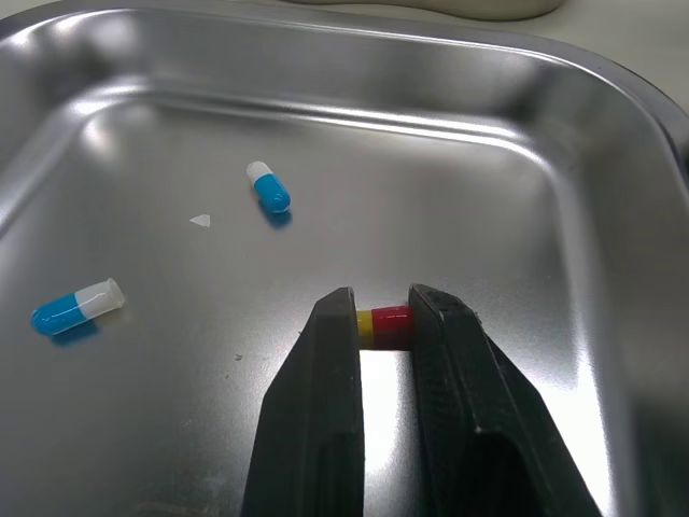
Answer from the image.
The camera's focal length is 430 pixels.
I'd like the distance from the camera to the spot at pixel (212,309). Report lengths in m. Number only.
0.102
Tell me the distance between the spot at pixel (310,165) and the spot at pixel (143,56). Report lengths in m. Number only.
0.075
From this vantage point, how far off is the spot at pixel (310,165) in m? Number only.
0.131
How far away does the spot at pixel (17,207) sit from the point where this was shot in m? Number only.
0.118
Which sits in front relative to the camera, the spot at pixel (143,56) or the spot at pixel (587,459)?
spot at pixel (587,459)
